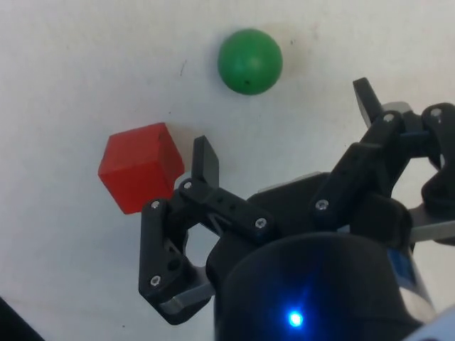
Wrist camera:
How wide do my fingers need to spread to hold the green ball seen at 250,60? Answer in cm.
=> approx. 4.3 centimetres
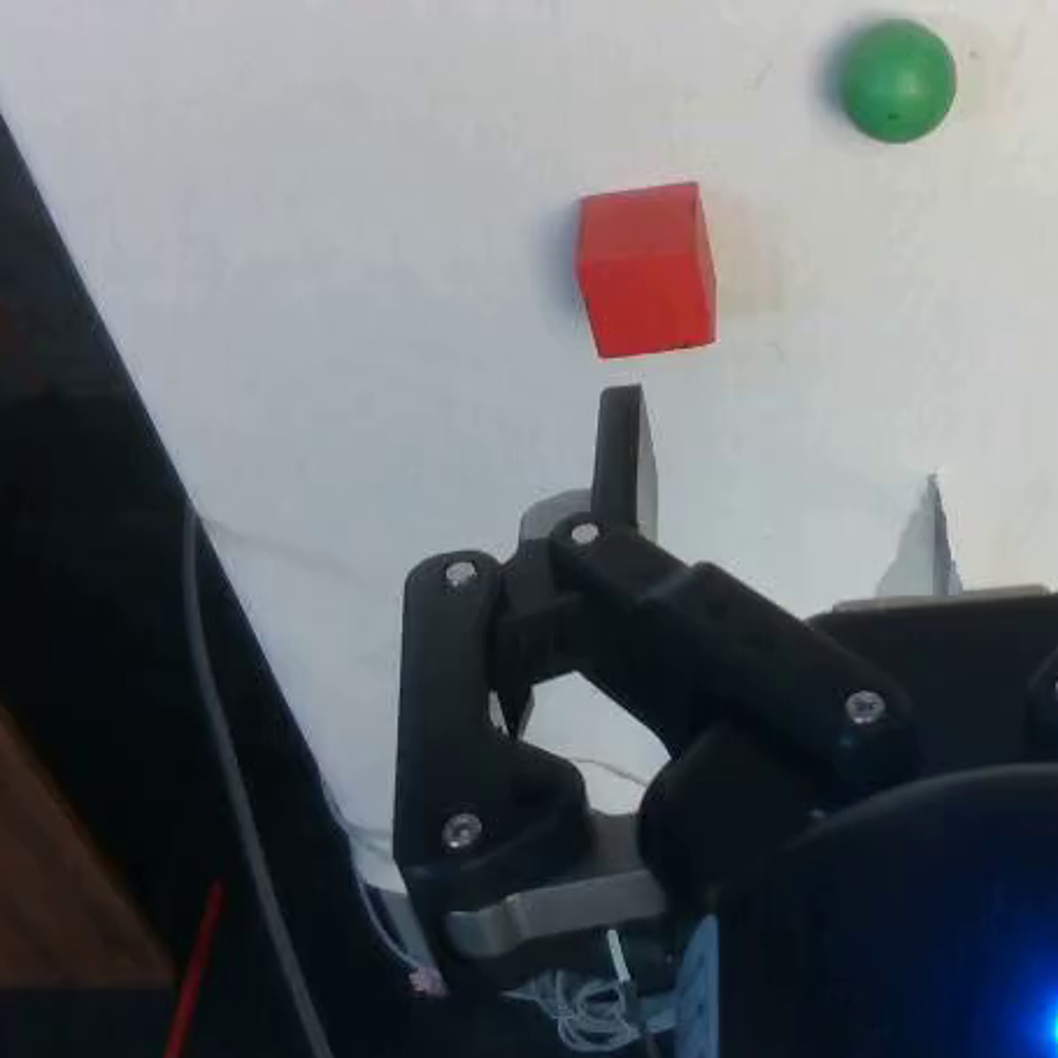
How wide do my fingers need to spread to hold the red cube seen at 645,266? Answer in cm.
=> approx. 5.4 centimetres
